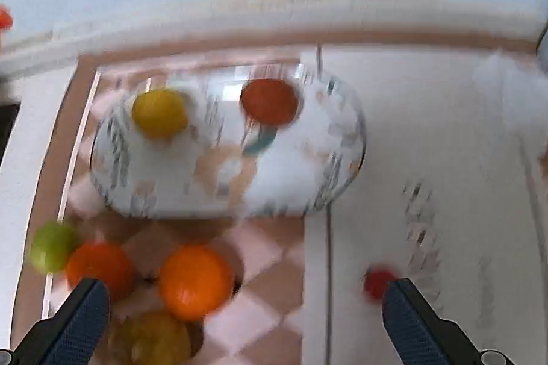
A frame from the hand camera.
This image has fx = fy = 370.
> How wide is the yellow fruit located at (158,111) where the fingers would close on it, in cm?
around 5.2 centimeters
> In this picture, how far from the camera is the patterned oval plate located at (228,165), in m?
around 0.358 meters
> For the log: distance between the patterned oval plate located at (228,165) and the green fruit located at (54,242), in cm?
around 18.3 centimeters
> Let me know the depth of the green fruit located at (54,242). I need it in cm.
around 31.1 centimeters
